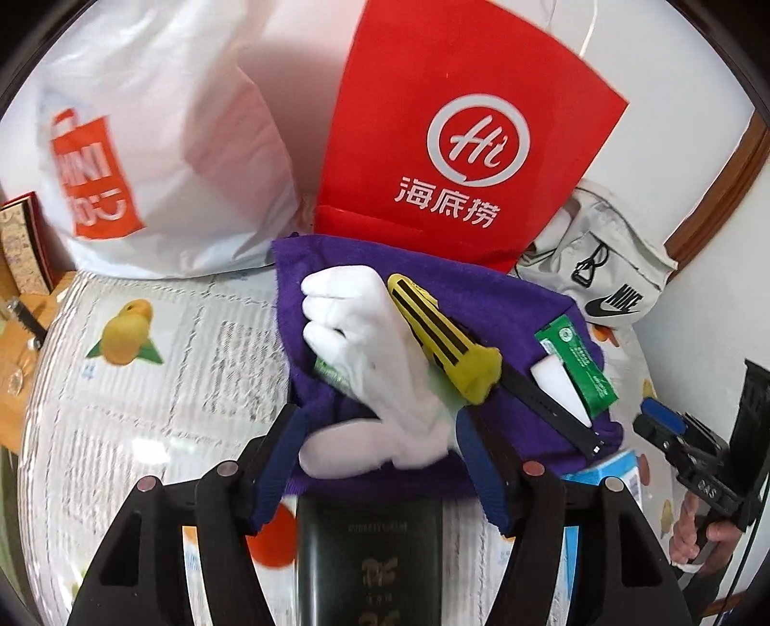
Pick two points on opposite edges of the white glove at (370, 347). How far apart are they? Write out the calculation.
Real span ≈ 11.3 cm
Edges: (366, 266), (378, 468)
Span in the image = √((378 - 366)² + (468 - 266)²) = 202 px
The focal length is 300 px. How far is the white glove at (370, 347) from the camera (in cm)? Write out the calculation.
Distance from the camera = focal length · real span / span in the image = 300 · 11.3 / 202 = 16.8 cm
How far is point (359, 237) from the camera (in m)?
0.27
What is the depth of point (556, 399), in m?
0.23
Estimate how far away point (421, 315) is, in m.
0.20
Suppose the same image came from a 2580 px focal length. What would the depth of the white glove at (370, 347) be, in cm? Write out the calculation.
Distance from the camera = focal length · real span / span in the image = 2580 · 11.3 / 202 = 144.3 cm
